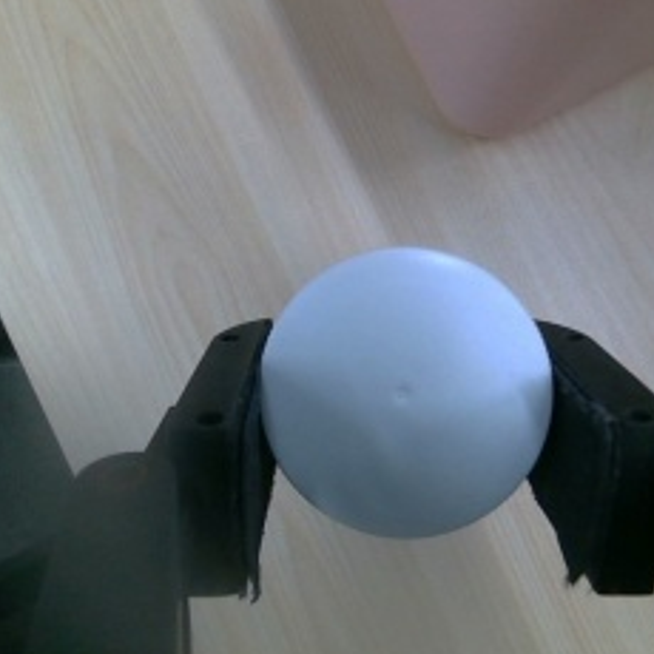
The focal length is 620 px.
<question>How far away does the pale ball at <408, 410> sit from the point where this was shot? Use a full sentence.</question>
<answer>The pale ball at <408, 410> lies at roughly 81mm from the camera.</answer>
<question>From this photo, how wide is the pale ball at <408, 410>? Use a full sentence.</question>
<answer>A grasp on the pale ball at <408, 410> requires a jaw opening of about 40mm.</answer>
